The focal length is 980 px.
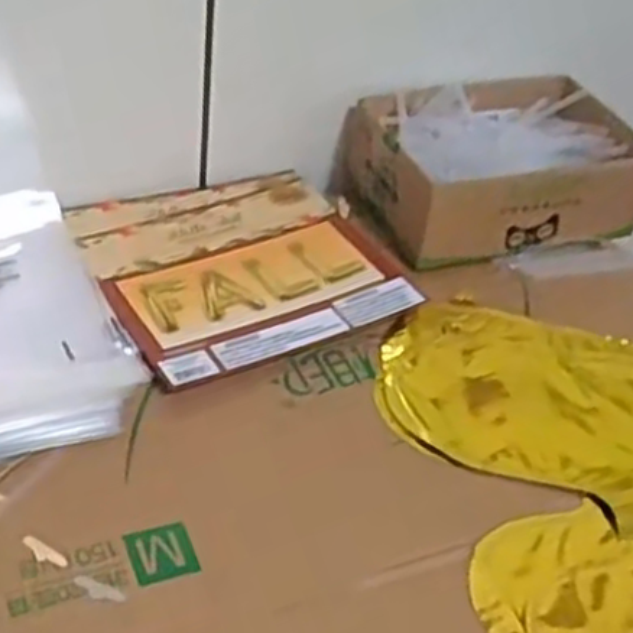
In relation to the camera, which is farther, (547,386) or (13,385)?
(547,386)

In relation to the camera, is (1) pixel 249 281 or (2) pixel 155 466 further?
(1) pixel 249 281

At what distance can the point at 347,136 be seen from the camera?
757mm

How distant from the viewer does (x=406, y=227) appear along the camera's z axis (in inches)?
27.45

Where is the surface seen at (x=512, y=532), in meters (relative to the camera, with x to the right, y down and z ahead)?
(0.103, 0.115, 0.523)

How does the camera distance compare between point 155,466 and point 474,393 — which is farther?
point 474,393

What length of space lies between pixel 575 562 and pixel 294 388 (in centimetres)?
18.7

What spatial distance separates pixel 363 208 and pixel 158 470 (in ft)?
1.016

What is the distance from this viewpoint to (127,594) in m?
0.471

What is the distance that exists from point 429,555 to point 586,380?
182mm

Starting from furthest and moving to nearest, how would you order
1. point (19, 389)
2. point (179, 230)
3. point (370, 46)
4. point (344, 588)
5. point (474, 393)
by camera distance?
1. point (370, 46)
2. point (179, 230)
3. point (474, 393)
4. point (19, 389)
5. point (344, 588)

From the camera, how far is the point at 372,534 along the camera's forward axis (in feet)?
1.705

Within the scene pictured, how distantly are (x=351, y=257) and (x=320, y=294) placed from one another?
44mm

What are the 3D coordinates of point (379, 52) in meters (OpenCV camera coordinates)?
(0.066, -0.286, 1.092)

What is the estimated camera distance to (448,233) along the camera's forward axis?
685 millimetres

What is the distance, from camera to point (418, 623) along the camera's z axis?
0.486 metres

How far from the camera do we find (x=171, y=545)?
0.499 m

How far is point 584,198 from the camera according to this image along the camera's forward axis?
0.713 meters

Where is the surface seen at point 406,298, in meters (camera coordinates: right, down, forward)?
(0.059, -0.011, 0.660)

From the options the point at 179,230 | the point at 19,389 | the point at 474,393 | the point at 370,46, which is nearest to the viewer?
the point at 19,389

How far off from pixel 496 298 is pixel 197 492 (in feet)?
0.900

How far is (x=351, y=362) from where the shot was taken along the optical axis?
2.040 ft

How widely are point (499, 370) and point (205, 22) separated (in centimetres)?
30.1
